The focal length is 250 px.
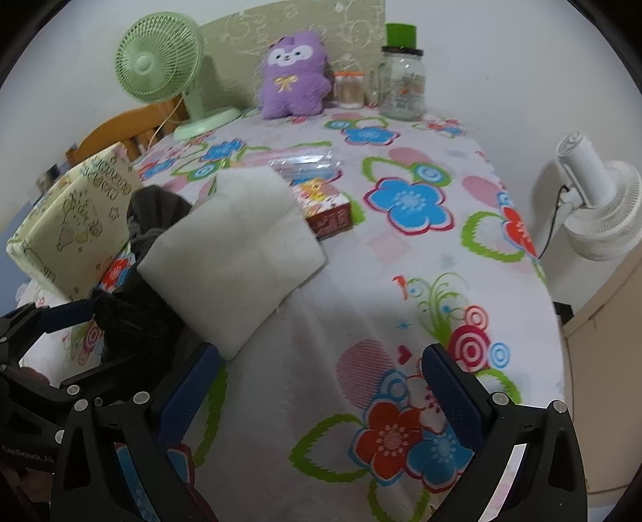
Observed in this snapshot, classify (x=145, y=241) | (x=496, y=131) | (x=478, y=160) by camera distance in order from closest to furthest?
(x=145, y=241), (x=478, y=160), (x=496, y=131)

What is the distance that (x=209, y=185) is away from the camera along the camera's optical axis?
254 mm

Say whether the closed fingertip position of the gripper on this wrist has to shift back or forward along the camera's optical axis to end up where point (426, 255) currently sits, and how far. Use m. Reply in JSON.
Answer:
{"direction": "forward", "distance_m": 0.032}

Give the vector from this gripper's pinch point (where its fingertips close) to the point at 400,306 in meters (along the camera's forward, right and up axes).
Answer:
(0.010, 0.047, 0.018)

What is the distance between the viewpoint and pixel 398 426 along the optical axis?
98mm

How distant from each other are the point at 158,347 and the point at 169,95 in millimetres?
501

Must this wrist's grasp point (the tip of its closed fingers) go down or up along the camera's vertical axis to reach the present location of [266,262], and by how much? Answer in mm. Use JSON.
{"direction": "up", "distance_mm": 43}

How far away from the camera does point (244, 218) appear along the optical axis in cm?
11.3

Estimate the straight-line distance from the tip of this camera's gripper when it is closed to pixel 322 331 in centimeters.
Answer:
0.8

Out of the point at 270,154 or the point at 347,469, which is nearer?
the point at 347,469

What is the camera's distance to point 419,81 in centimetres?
29.0

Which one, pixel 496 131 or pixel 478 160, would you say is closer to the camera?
pixel 478 160

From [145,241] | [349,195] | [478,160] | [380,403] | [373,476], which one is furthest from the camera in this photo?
[478,160]

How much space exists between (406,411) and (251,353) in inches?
3.44

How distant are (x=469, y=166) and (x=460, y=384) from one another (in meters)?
0.280

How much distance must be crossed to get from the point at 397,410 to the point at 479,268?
115mm

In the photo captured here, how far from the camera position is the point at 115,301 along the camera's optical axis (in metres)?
0.098

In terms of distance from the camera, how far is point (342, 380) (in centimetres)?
11.6

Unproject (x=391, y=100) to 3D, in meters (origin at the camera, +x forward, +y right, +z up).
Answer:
(0.329, 0.122, 0.295)

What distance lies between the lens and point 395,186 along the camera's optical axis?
0.709 feet

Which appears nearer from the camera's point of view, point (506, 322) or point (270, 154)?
point (506, 322)

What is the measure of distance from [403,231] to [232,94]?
1.992 feet

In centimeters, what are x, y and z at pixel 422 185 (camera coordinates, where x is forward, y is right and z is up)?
(21.6, 10.2, 8.8)

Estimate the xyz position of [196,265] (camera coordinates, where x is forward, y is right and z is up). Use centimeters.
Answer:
(10.2, -5.6, 0.4)

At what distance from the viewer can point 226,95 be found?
1.610 ft

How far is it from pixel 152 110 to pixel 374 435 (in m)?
0.885

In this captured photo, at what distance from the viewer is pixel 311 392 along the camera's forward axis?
114 millimetres
